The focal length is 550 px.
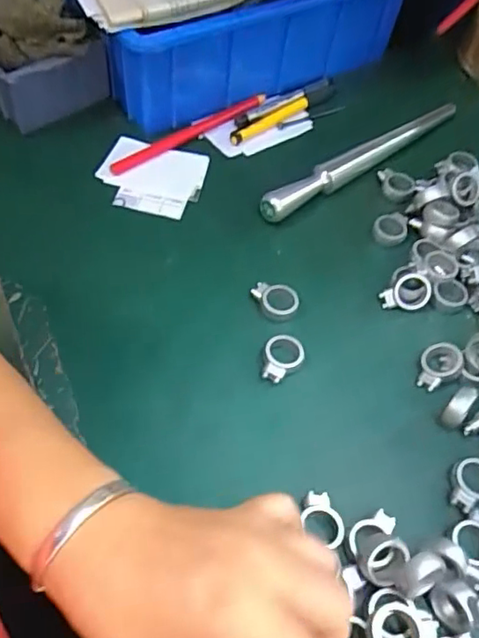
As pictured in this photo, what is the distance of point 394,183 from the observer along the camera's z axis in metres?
0.465

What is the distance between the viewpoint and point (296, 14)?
0.470 m

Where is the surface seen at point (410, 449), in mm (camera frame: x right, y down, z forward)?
(107, 83, 337)

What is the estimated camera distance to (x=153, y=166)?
0.462m

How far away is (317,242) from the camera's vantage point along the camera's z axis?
1.410ft

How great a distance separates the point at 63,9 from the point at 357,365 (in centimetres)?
35.2

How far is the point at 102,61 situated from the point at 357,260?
0.826 ft

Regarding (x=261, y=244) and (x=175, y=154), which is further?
(x=175, y=154)

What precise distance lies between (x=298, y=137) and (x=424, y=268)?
180mm

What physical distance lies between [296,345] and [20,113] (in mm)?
296

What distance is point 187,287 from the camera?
1.297ft

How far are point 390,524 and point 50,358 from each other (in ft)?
0.751

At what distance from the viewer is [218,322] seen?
37.9cm

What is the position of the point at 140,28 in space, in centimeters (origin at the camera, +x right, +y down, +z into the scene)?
(-7.2, -20.7, 42.3)

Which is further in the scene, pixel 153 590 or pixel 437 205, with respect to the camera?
pixel 437 205

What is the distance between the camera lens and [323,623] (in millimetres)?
205

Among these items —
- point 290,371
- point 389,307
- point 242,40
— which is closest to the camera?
point 290,371

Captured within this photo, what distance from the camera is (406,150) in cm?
50.1

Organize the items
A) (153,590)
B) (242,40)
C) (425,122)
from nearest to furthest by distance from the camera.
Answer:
(153,590) < (242,40) < (425,122)

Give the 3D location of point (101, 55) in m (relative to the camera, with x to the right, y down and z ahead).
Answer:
(-0.106, -0.199, 0.445)

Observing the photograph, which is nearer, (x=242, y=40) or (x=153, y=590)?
(x=153, y=590)

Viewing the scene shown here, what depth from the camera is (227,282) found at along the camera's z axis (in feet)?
1.305

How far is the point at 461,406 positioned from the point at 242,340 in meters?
0.145
